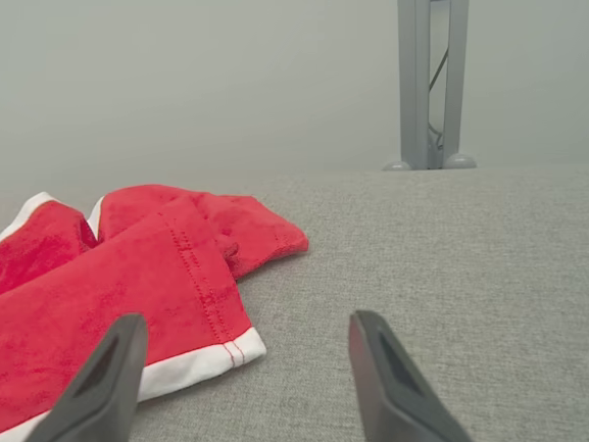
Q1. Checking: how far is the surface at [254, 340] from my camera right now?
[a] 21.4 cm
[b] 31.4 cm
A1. [a]

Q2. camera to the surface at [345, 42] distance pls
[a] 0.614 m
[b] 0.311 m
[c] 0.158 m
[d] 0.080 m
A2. [a]

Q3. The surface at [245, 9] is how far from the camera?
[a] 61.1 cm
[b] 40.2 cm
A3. [a]

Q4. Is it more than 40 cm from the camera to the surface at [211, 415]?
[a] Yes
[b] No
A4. [b]

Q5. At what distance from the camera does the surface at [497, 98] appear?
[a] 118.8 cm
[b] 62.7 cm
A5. [b]

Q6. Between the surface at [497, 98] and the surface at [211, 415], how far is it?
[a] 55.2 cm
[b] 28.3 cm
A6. [a]

